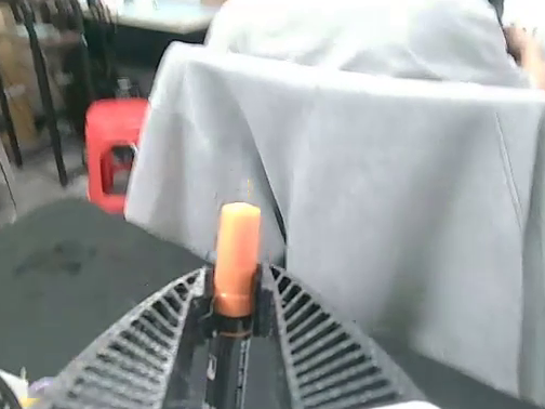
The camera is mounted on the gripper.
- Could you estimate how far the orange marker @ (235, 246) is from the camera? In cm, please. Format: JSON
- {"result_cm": 12.5}
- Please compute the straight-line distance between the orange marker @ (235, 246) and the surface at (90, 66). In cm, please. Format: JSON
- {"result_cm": 234.5}
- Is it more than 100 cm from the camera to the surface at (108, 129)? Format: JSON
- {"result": true}
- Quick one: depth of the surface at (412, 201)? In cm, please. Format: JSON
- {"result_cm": 58.1}
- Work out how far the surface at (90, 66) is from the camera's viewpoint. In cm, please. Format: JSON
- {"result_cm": 222.5}
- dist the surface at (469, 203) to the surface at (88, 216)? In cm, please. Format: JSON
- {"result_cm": 49.5}
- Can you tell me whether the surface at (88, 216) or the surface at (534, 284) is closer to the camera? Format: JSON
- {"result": "surface at (534, 284)"}
